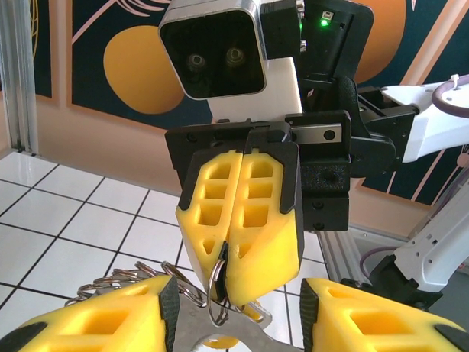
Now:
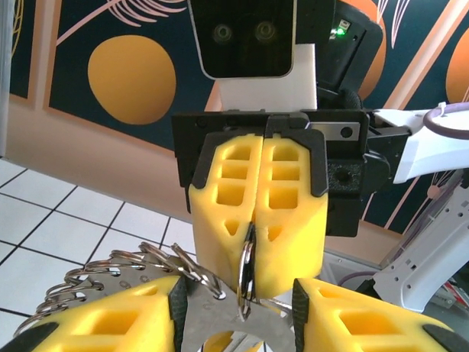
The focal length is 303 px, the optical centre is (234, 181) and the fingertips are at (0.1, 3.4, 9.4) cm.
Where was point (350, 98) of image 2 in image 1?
[344, 86]
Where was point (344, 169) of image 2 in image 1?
[330, 170]
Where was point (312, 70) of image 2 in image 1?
[292, 78]
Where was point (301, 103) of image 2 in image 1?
[285, 109]
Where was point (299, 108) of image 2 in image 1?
[284, 114]
